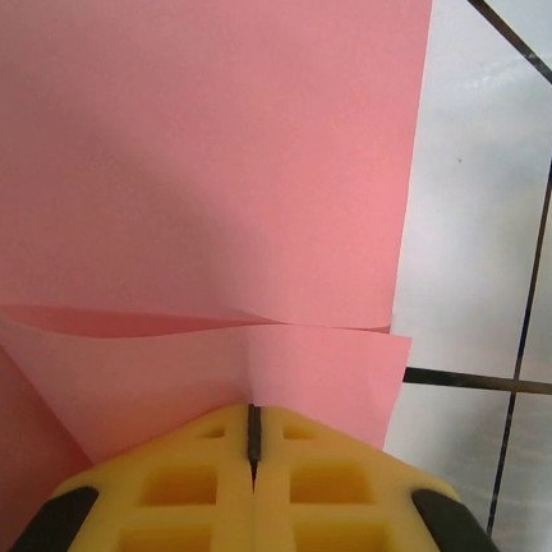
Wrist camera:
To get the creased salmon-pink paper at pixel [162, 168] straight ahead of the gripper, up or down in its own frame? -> Up.
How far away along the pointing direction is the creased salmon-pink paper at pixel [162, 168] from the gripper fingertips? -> Around 1.1 cm.
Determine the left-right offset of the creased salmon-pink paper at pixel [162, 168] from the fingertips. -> Left 1.5 cm.
